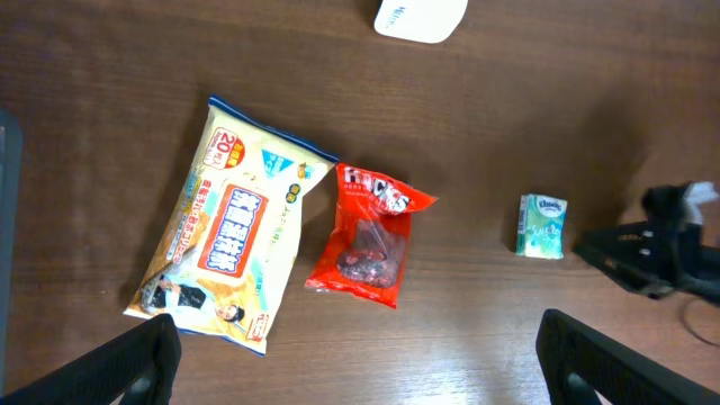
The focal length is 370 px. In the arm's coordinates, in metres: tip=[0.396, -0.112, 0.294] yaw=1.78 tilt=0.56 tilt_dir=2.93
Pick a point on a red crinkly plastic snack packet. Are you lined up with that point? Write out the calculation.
Red crinkly plastic snack packet: at (361, 264)
Where the gripper would land: (291, 250)
Gap right in the image ~ 0.067 m
Gap up in the image ~ -0.013 m
Image right, in the arm's axes = (cos(yaw), sin(yaw)) = (cos(1.78), sin(1.78)) = (-0.208, 0.978)
Image up, in the arm's axes = (-sin(yaw), cos(yaw)) = (-0.978, -0.208)
Move = gap right * image right + gap up * image up = 0.067 * (-0.208, 0.978) + (-0.013) * (-0.978, -0.208) = (-0.001, 0.068) m
Goal = tip + move = (0.396, -0.112) + (-0.001, 0.068) = (0.395, -0.044) m
Distance to move = sqrt((-0.001)**2 + 0.068**2) = 0.068 m
Lined up (within 0.02 m)? 0.068 >= 0.02, so no
